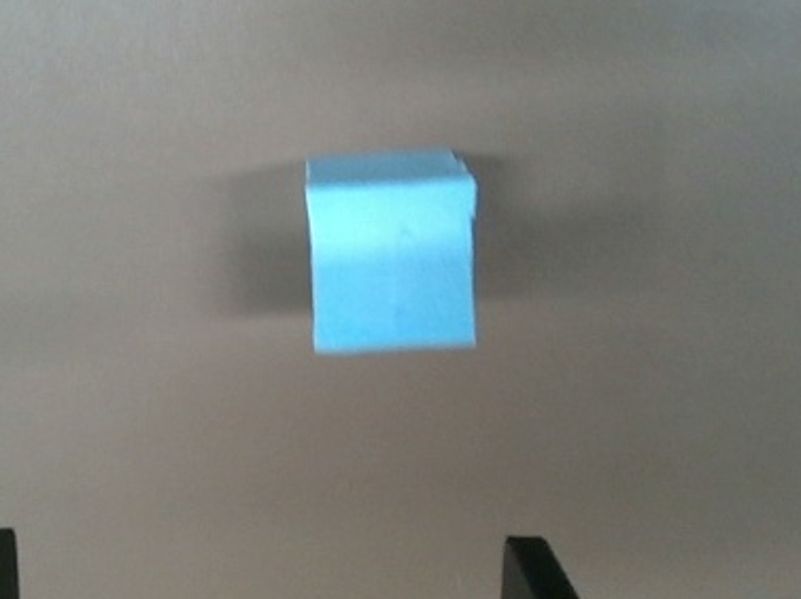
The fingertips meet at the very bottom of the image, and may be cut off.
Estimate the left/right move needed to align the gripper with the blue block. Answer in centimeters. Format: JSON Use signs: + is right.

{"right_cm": 3.9}

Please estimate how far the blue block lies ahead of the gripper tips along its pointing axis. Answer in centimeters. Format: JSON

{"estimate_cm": 13.4}

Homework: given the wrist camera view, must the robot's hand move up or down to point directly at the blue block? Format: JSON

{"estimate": "up"}

